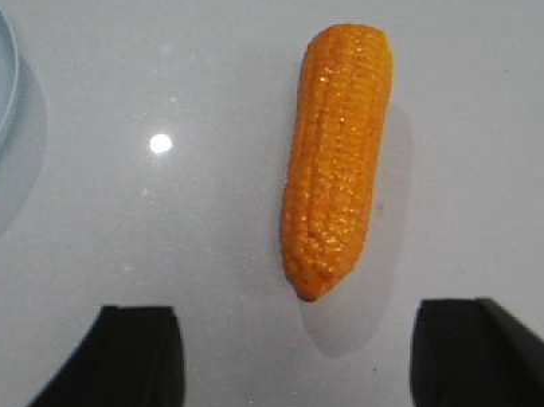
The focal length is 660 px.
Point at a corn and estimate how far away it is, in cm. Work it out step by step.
Pixel: (347, 70)
Opposite edges: (314, 300), (353, 24)
Apparent span = √((353 − 314)² + (300 − 24)²) = 279 px
Actual span ≈ 12.9 cm
Depth = focal length × actual span / apparent span = 660 × 12.9 / 279 = 30.5 cm
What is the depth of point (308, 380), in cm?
27.8
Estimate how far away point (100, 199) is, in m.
0.32
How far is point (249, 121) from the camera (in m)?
0.34
